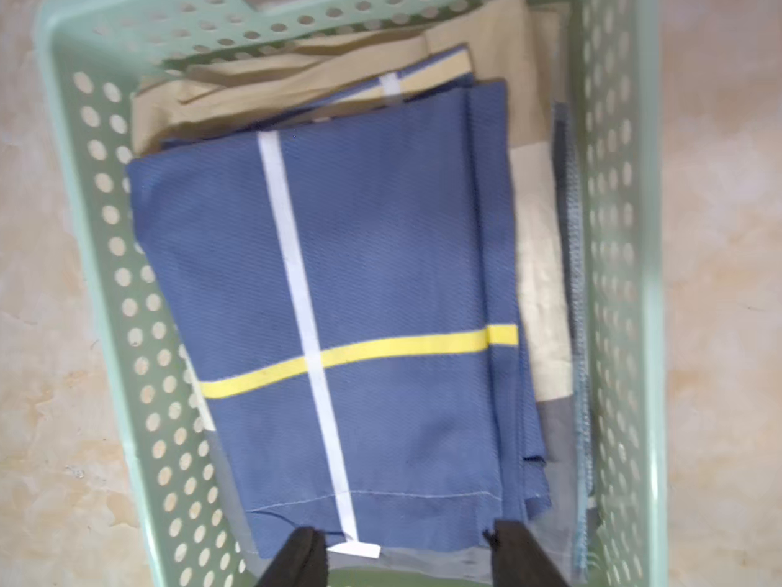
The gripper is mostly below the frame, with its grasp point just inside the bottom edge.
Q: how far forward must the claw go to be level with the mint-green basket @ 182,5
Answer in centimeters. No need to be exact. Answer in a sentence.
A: Measured along the approach axis, the fingertips are short of the mint-green basket @ 182,5 by 16 cm.
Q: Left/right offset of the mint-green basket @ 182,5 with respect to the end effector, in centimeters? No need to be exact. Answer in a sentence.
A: The off-center distance of the mint-green basket @ 182,5 from the gripper centerline is 10 cm to the left.
